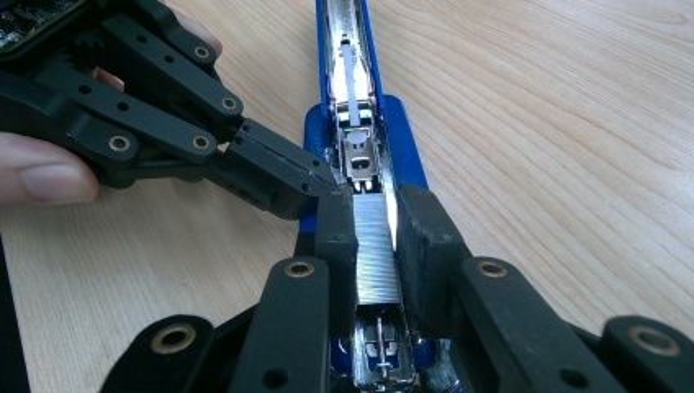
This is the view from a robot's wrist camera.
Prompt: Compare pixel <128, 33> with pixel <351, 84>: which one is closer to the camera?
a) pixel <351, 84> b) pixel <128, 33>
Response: b

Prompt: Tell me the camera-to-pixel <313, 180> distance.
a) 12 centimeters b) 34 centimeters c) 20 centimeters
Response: a

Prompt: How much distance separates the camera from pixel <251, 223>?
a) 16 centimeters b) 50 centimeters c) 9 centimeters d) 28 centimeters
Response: a

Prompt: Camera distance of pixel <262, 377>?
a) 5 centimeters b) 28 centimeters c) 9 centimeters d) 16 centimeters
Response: a

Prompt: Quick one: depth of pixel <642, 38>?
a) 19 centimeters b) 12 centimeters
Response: a

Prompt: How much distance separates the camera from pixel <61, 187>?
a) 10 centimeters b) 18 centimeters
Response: a

